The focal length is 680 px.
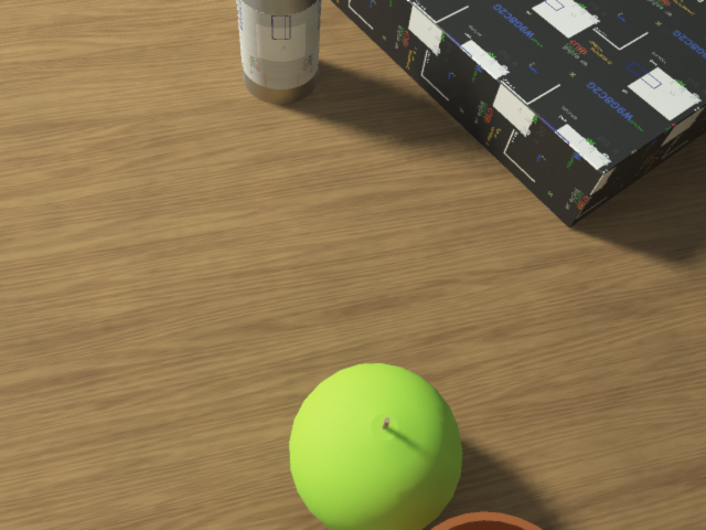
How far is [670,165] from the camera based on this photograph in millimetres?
489

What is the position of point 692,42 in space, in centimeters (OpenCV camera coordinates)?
(23.0, -15.1, 46.7)

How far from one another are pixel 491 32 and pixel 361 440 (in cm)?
29.5

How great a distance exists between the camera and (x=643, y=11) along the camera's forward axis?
480 millimetres

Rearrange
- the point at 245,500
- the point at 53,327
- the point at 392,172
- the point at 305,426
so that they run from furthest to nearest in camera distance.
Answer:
the point at 392,172
the point at 53,327
the point at 245,500
the point at 305,426

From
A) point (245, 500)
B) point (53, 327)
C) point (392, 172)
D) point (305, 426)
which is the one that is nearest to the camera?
point (305, 426)

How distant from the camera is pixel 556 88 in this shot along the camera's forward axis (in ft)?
1.429

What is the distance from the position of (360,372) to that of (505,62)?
239 millimetres

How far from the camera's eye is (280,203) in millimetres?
446

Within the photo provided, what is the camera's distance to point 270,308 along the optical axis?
0.408 m

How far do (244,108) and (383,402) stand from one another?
265 mm

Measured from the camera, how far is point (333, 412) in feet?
1.004

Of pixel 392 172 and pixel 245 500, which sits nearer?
pixel 245 500

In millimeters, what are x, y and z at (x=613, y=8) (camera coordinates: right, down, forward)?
(181, -179, 479)

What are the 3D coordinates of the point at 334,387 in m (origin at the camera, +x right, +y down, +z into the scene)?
(-0.009, 0.057, 0.318)

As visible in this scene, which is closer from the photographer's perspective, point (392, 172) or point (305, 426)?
point (305, 426)

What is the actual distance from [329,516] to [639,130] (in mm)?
294

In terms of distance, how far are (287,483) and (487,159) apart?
25.7 centimetres

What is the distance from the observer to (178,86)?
490 millimetres

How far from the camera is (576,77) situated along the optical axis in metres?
0.442

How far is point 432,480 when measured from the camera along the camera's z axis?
29.9cm

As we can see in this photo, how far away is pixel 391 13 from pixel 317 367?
263mm
